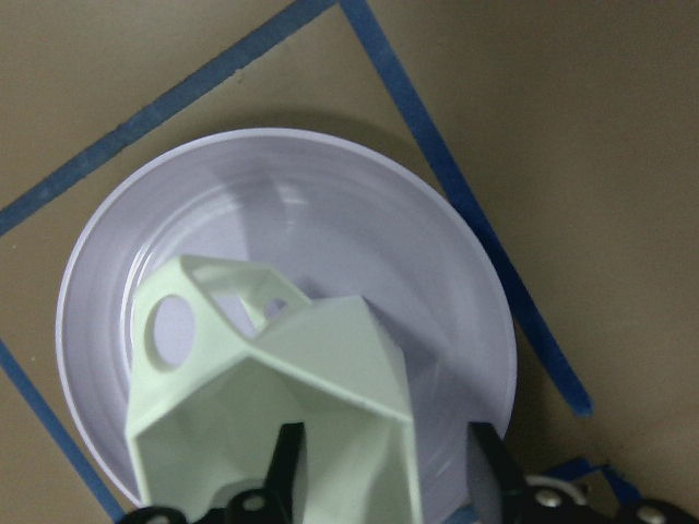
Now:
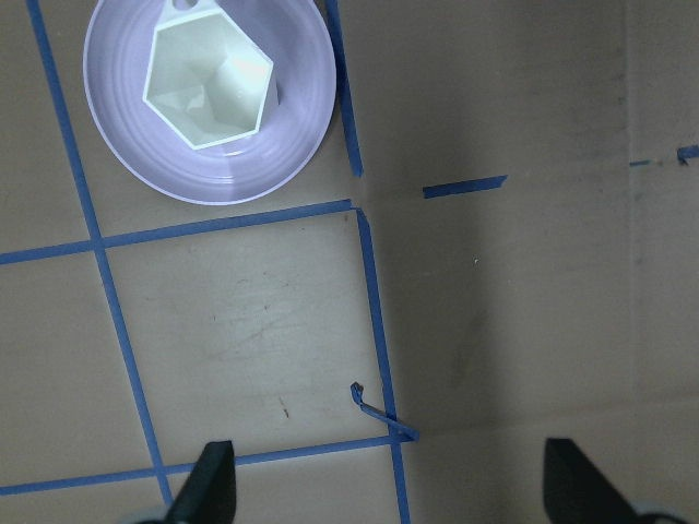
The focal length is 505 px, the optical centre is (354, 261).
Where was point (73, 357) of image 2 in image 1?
out of view
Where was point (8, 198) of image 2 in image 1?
out of view
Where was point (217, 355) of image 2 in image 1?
out of view
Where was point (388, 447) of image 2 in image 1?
out of view
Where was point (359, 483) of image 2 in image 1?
out of view
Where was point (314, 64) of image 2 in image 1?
[445, 269]
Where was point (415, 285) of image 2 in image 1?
out of view
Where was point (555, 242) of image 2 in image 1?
out of view
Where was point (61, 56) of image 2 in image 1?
[52, 388]
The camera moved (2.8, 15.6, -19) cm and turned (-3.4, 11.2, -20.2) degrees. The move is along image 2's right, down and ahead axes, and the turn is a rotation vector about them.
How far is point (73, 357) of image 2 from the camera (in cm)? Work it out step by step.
In image 1: out of view, so can't triangulate
Depth ≈ 48.2 cm
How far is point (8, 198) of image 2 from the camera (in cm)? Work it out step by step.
In image 1: out of view, so can't triangulate
Depth ≈ 44.5 cm
